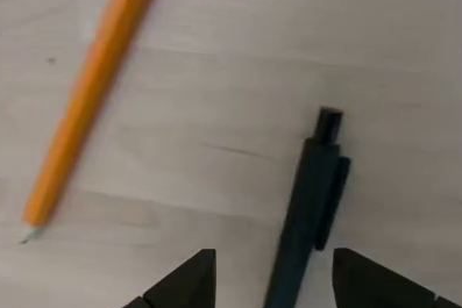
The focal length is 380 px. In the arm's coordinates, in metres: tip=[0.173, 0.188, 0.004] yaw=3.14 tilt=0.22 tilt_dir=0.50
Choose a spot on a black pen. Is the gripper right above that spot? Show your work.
Black pen: at (296, 244)
Going straight down, the gripper lands at: (277, 241)
Error right in the image ≈ 0.006 m
Error up in the image ≈ 0.000 m
Image right, in the arm's axes = (cos(yaw), sin(yaw)) = (cos(3.14), sin(3.14)) = (-1.000, 0.002)
Image up, in the arm's axes = (-sin(yaw), cos(yaw)) = (-0.002, -1.000)
Move = error right × image right + error up × image up = 0.006 × (-1.000, 0.002) + 0.000 × (-0.002, -1.000) = (-0.006, 0.000) m
New position = tip + move = (0.173, 0.188) + (-0.006, 0.000) = (0.167, 0.188) m
Distance to move = √((-0.006)² + 0.000²) = 0.006 m
Lined up (within 0.02 m)? 0.006 < 0.02, so yes
